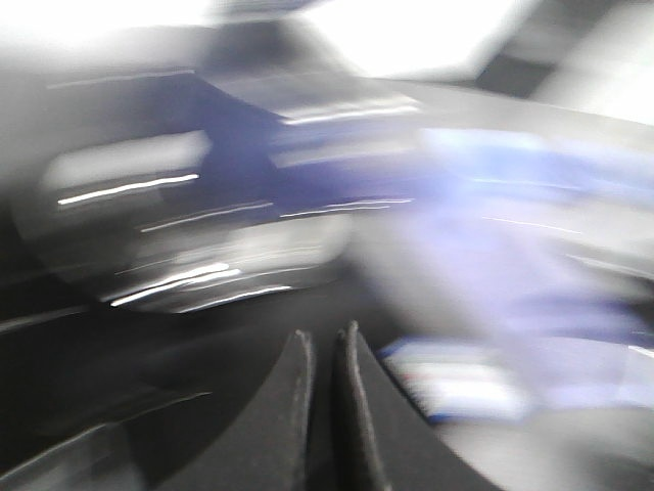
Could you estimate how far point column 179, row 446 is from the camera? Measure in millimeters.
about 259 mm

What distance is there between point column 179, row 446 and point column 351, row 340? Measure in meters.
about 0.20 m

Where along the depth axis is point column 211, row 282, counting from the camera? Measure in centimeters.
about 35 cm

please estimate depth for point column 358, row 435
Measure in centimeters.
about 7 cm

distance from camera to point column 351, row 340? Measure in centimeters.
about 10 cm

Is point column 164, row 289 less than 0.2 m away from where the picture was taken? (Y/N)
N

